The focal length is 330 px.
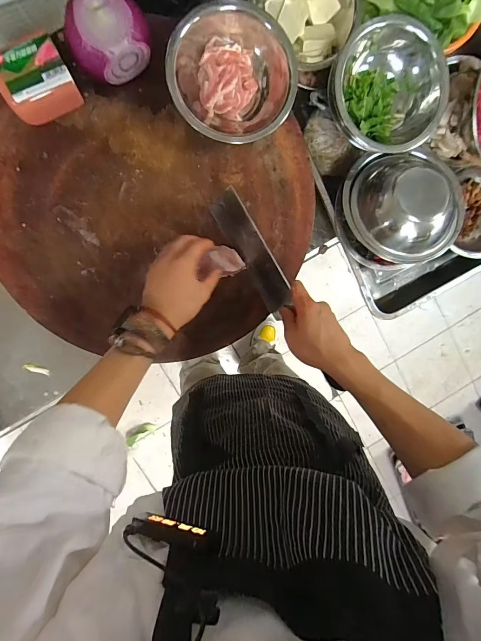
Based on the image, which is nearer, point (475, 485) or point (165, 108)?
point (475, 485)

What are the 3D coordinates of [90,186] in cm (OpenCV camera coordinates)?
(-21.6, -19.4, 47.0)

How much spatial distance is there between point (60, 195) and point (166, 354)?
277 millimetres

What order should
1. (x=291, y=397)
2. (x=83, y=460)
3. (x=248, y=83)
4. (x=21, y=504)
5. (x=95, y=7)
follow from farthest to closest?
1. (x=291, y=397)
2. (x=248, y=83)
3. (x=95, y=7)
4. (x=83, y=460)
5. (x=21, y=504)

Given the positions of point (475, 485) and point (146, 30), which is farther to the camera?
point (146, 30)

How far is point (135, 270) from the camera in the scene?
1.616ft

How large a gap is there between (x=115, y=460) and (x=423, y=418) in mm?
341

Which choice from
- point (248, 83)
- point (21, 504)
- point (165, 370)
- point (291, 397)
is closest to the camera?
point (21, 504)

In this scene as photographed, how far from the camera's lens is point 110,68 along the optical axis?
40.8 centimetres

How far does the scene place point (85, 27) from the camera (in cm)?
38.0

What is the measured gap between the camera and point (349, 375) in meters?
0.396

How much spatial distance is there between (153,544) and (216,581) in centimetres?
7.0

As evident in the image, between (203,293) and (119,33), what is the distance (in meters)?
0.329

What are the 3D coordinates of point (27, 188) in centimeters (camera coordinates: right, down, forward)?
(-30.1, -18.7, 46.0)

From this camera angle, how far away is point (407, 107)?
497 mm

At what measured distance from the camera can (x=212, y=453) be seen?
0.507 metres

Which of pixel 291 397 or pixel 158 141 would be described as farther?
pixel 291 397

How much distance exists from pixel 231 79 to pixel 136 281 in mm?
311

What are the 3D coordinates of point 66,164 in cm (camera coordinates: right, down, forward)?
(-24.7, -22.2, 46.2)

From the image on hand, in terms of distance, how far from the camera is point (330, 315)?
0.432 m

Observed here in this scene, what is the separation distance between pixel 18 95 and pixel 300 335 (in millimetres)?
457

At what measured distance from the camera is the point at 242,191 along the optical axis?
49.9 cm

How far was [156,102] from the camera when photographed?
0.463 m
